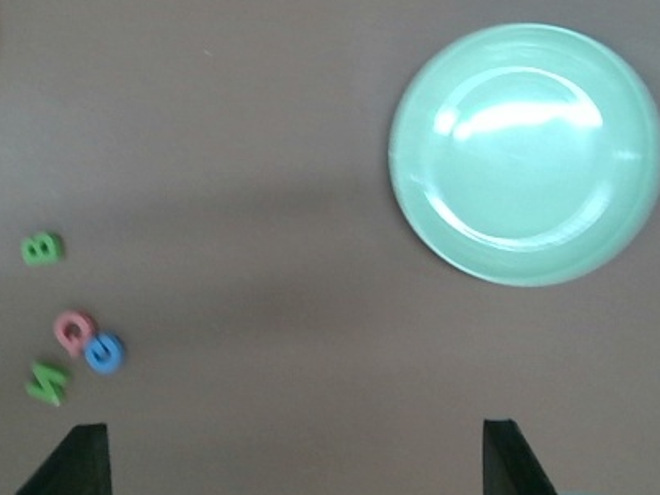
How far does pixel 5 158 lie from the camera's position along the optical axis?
554 millimetres

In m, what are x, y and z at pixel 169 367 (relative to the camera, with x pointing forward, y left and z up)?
(0.565, 0.140, -0.105)

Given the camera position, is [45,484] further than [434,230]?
No

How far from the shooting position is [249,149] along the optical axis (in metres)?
0.524

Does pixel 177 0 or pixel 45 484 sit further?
pixel 177 0

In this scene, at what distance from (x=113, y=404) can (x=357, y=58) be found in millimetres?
370

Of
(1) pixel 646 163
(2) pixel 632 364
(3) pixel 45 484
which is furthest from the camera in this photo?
(2) pixel 632 364

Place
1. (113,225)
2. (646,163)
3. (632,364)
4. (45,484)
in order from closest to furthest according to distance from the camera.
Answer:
(45,484) → (646,163) → (632,364) → (113,225)

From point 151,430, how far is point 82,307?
12.5cm

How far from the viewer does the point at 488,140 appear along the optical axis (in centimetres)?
49.2

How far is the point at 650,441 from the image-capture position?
0.518 m

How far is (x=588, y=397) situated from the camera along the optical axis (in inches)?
20.44

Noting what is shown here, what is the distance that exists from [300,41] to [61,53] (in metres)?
0.208

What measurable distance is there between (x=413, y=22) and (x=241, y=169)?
7.24 inches

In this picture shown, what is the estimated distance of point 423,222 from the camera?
497 millimetres

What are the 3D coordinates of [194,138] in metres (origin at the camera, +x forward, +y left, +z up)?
(0.528, 0.114, 0.092)

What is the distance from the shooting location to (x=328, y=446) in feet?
1.825

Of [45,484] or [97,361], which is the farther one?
[97,361]

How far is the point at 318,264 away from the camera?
53.2cm

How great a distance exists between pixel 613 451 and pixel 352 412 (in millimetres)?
215

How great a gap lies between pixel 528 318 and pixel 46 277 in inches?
16.39

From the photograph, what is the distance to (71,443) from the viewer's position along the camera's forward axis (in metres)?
0.139

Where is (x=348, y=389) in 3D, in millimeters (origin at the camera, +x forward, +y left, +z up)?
(545, -15, -119)
